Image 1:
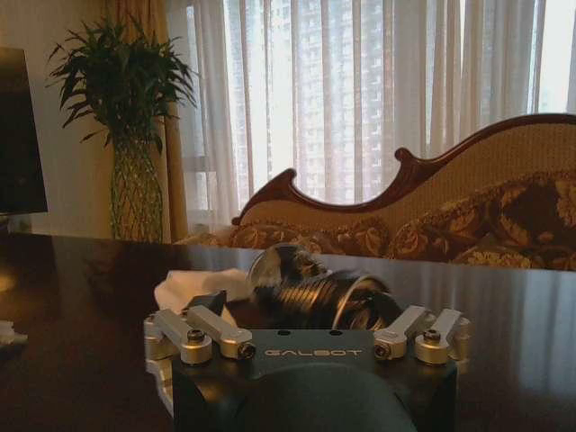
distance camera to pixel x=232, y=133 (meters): 2.6
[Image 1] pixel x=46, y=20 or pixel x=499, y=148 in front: pixel x=499, y=148
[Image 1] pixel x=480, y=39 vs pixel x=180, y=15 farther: pixel x=180, y=15
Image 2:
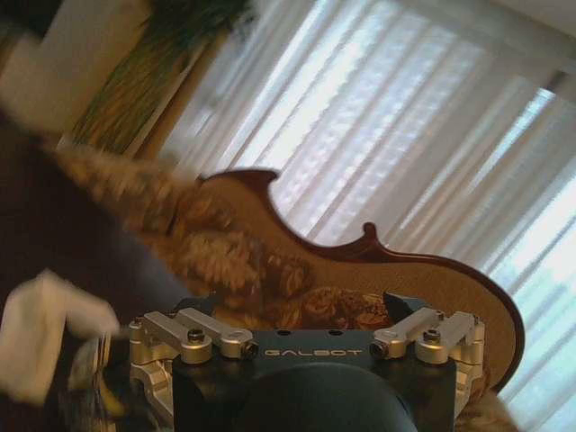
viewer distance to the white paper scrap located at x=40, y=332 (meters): 0.3
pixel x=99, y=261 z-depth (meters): 0.4
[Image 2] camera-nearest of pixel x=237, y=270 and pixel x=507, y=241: pixel x=237, y=270
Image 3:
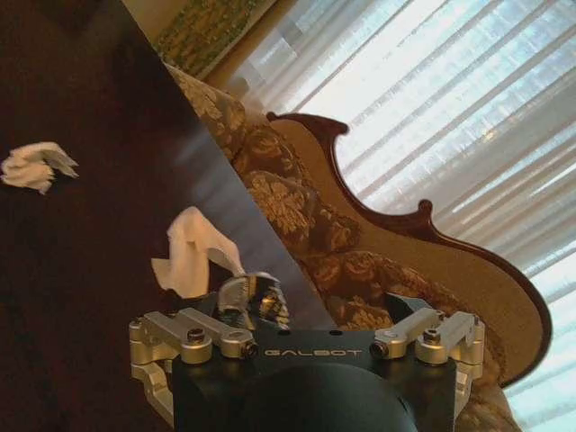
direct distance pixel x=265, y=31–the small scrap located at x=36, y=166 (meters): 2.6
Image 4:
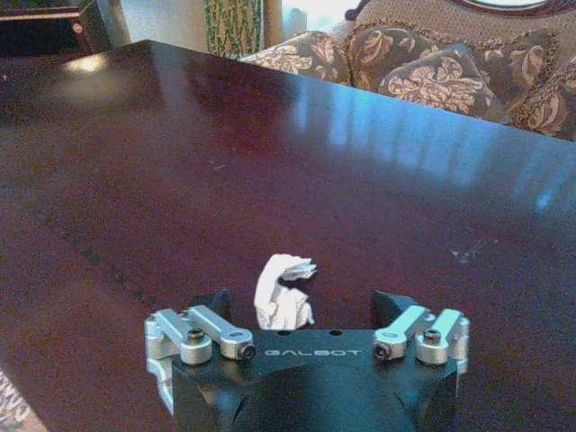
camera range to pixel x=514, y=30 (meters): 1.2
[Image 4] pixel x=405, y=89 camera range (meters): 1.2
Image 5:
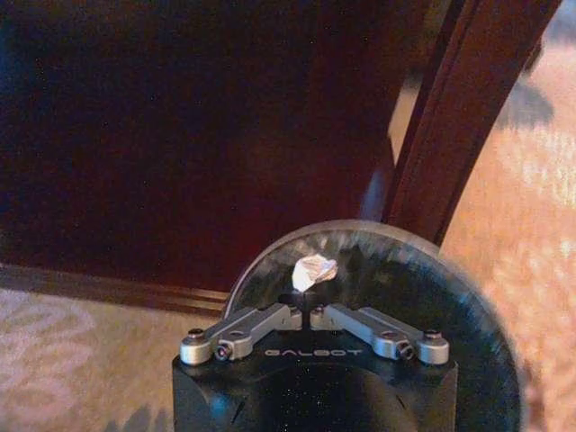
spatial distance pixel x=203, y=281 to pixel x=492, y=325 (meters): 0.4
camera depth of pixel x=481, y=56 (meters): 0.3
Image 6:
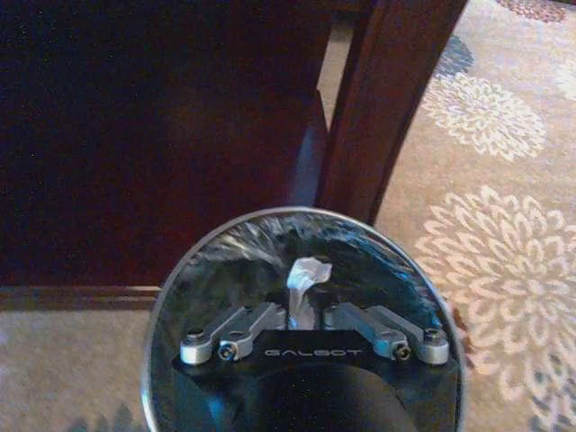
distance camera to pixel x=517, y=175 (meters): 0.8
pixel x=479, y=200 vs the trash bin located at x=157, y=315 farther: pixel x=479, y=200
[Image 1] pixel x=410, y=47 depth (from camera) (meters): 2.0
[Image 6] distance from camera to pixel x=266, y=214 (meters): 0.3
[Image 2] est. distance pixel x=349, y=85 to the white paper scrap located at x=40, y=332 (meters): 2.3
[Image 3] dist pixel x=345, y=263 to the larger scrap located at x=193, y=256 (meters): 1.2
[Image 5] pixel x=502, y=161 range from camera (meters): 0.9
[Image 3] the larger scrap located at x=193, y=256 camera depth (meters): 0.4
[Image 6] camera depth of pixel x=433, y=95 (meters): 1.0
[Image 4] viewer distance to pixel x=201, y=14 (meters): 2.6
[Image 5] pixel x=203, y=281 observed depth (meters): 0.5
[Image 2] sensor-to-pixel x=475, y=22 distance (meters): 2.0
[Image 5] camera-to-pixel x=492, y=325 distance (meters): 0.3
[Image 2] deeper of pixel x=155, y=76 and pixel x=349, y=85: pixel x=349, y=85
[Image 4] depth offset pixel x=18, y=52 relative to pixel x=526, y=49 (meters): 0.7
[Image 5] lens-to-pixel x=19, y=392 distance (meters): 0.5
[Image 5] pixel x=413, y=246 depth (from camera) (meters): 0.3
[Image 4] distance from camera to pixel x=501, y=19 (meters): 1.3
